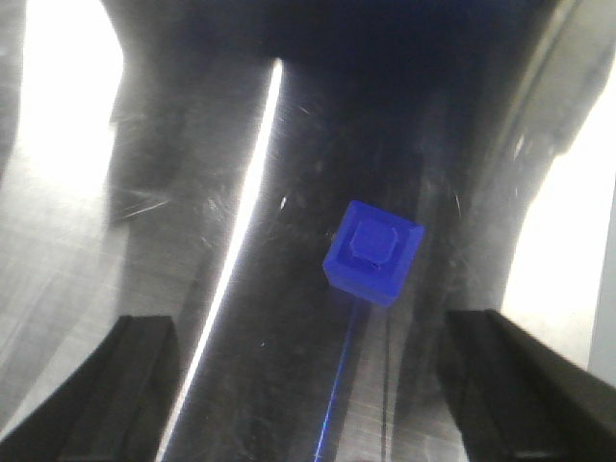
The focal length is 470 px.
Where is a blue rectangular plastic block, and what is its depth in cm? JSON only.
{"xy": [372, 249], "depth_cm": 26.3}
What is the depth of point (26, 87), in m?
0.40
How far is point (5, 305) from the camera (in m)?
0.34
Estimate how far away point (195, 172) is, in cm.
35.9
